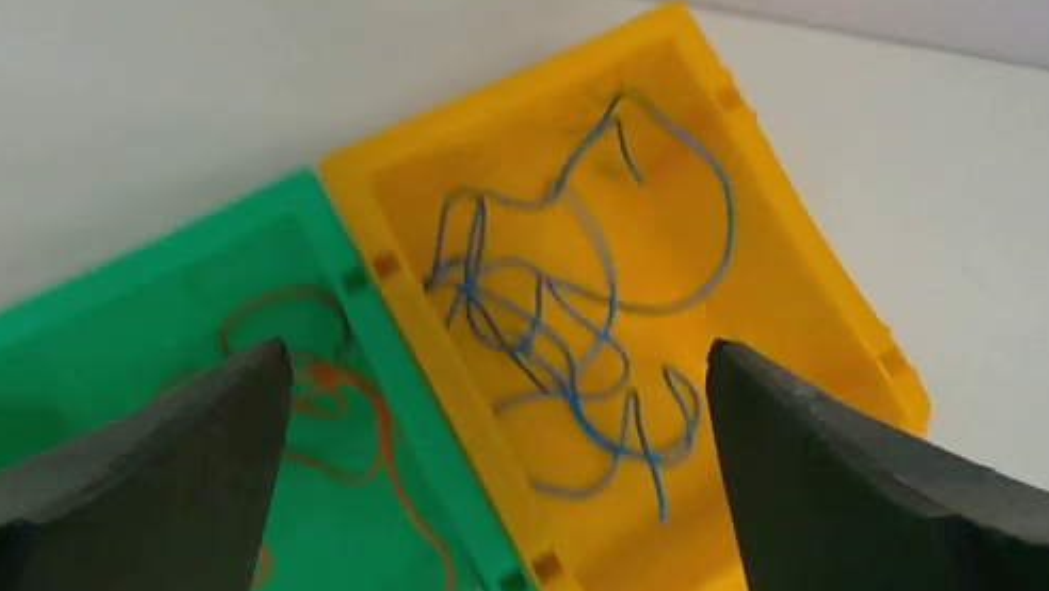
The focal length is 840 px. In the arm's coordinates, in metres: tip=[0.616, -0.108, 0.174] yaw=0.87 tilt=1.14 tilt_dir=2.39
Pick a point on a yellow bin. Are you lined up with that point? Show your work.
Yellow bin: pixel (640, 585)
Spot straight below the gripper: (471, 397)
Error right in the picture: about 0.057 m
Error up in the picture: about -0.054 m
Picture right, in the arm's axes = (cos(yaw), sin(yaw)) = (cos(0.87), sin(0.87)) = (0.645, 0.764)
Picture up, in the arm's axes = (-sin(yaw), cos(yaw)) = (-0.764, 0.645)
Move = error right * picture right + error up * picture up = 0.057 * (0.645, 0.764) + (-0.054) * (-0.764, 0.645) = (0.078, 0.009) m
Target = tip + move = (0.616, -0.108) + (0.078, 0.009) = (0.694, -0.099) m
Distance to move = sqrt(0.078^2 + 0.009^2) = 0.079 m
Lined up (within 0.02 m)? 0.079 >= 0.02, so no
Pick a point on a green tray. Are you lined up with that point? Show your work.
Green tray: pixel (71, 357)
Spot straight below the gripper: (471, 397)
Error right in the picture: about -0.111 m
Error up in the picture: about 0.012 m
Picture right, in the arm's axes = (cos(yaw), sin(yaw)) = (cos(0.87), sin(0.87)) = (0.645, 0.764)
Picture up, in the arm's axes = (-sin(yaw), cos(yaw)) = (-0.764, 0.645)
Move = error right * picture right + error up * picture up = -0.111 * (0.645, 0.764) + 0.012 * (-0.764, 0.645) = (-0.081, -0.077) m
Target = tip + move = (0.616, -0.108) + (-0.081, -0.077) = (0.535, -0.185) m
Distance to move = sqrt((-0.081)^2 + (-0.077)^2) = 0.112 m
Lined up (within 0.02 m)? 0.112 >= 0.02, so no
